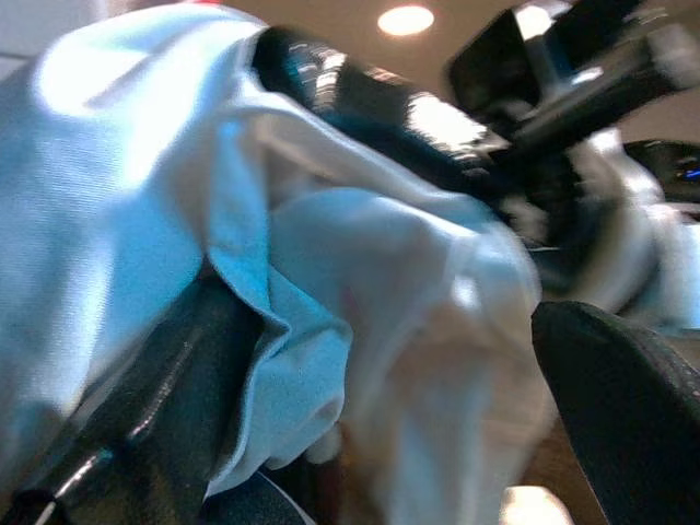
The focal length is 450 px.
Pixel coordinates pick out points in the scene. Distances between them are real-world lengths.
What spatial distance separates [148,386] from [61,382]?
0.055 ft

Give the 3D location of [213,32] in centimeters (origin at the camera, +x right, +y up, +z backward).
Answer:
(-3.2, 5.2, -10.1)

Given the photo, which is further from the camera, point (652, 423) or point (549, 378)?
point (549, 378)

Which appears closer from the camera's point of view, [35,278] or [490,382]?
[35,278]

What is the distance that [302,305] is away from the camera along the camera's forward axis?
0.09 m

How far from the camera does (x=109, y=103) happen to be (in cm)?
8.5

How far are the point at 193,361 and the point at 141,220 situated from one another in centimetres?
2.8

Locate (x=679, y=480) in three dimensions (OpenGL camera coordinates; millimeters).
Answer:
(46, -31, -62)

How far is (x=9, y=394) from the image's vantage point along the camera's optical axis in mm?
65

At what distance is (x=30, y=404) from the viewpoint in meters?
0.06

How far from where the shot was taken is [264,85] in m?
0.09

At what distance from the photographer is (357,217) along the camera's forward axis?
91mm

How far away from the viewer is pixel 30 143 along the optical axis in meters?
0.07

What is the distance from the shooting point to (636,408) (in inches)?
2.82

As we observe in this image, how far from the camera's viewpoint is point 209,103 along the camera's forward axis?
0.294 feet

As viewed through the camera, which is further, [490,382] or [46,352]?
[490,382]

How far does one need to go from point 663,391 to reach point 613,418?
0.49 inches

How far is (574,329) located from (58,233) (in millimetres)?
92

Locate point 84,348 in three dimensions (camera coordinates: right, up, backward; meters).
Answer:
(-0.042, -0.013, -0.069)

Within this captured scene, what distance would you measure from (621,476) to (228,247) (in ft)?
0.26

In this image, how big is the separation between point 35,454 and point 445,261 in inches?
2.93
